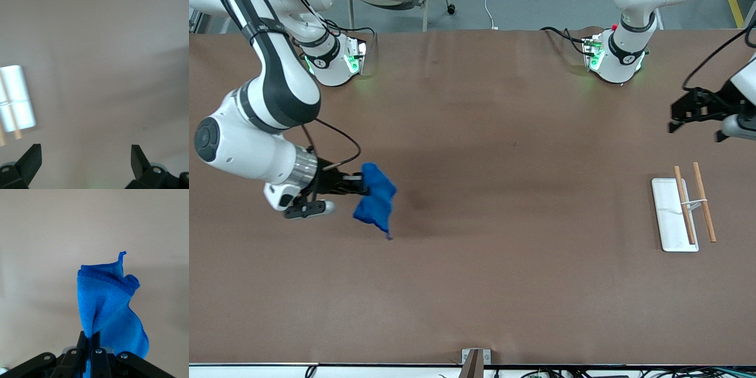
Prompt: Depth-wise, the point at (53, 246) or the towel at pixel (106, 307): which comes first?
Response: towel at pixel (106, 307)

Prompt: So how far away from us is the point at (71, 200) in this picture, in cm?
Response: 45.6

Prompt: I want to know how far the point at (83, 236) is from the camera. I need it in cm.
Response: 45.2

Prompt: Find the distance between the point at (53, 246) and the point at (95, 245). I need it in cm.
Response: 16.6

Prompt: farther from camera: the point at (21, 354) or the point at (108, 309)?
Response: point at (21, 354)

Prompt: whats closer to the camera the point at (95, 245) or the point at (95, 274)
Response: point at (95, 274)

Prompt: distance the towel at pixel (106, 307) and the point at (95, 274)
I need it in cm.
Response: 3.4

